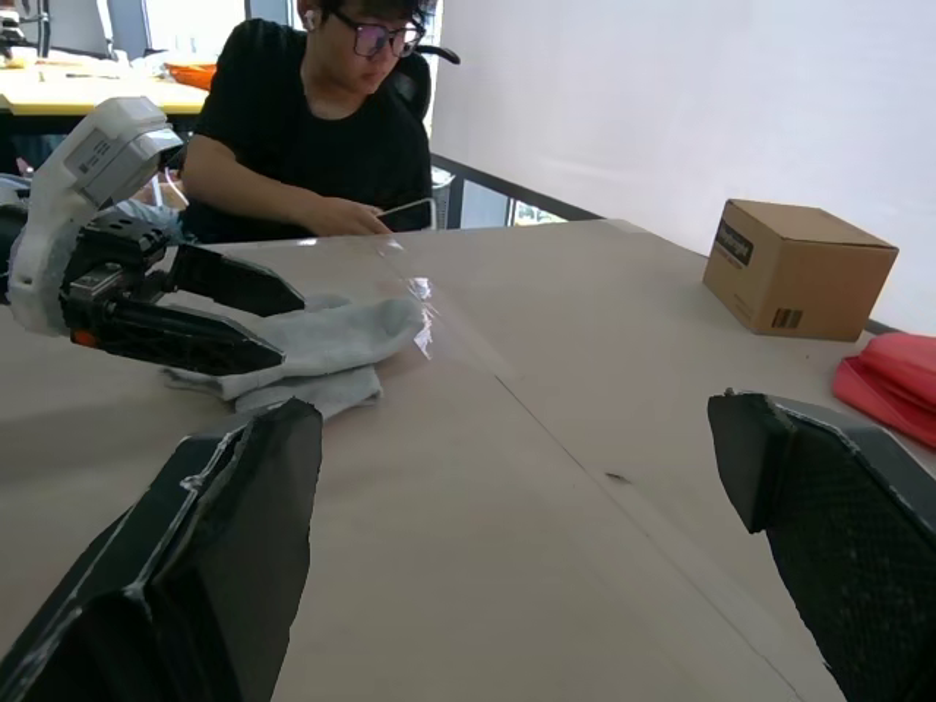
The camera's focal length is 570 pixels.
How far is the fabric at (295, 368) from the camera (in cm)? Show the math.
True size: about 15.4 cm
Opposite edges: (221, 398), (422, 317)
Size in pixels = sqrt((422 - 221)^2 + (398 - 317)^2) = 217 px
Distance from the camera = focal length * true size / size in pixels = 570 * 15.4 / 217 = 40.5 cm
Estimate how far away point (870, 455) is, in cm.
6.9
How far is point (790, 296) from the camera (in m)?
0.507
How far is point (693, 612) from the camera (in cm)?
24.0
